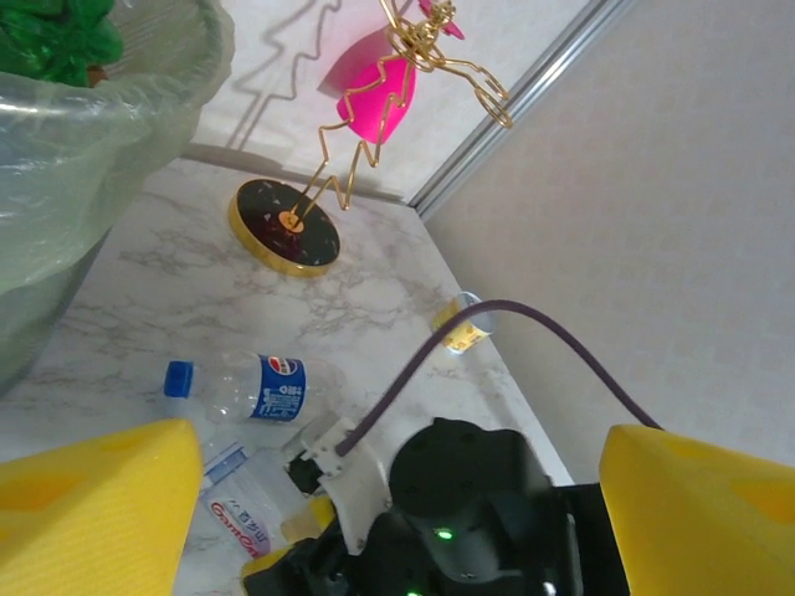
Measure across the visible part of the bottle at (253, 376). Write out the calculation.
Real span ~ 5.6 cm
Endpoints: (252, 417), (254, 353)
Apparent span = sqrt((254 - 252)**2 + (417 - 353)**2) = 64 px
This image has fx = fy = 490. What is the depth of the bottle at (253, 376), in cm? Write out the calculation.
Distance from the camera = focal length * real span / apparent span = 490 * 5.6 / 64 = 42.9 cm
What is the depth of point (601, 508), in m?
0.251
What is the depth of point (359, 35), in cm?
60.6
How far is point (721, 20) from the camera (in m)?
0.653
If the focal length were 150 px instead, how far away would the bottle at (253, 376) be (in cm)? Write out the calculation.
Distance from the camera = focal length * real span / apparent span = 150 * 5.6 / 64 = 13.1 cm
